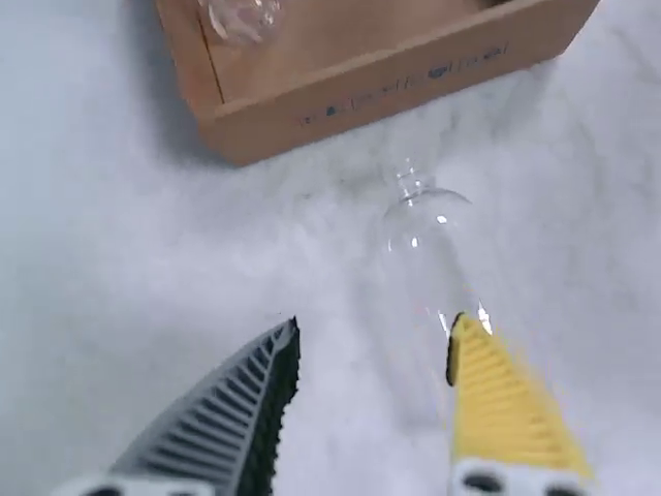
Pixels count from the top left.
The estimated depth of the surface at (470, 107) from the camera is twenty-three centimetres.
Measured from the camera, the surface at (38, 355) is twenty-two centimetres away.
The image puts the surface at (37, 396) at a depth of twenty-two centimetres.
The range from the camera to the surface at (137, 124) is twenty-four centimetres.
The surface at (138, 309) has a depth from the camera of twenty-two centimetres.
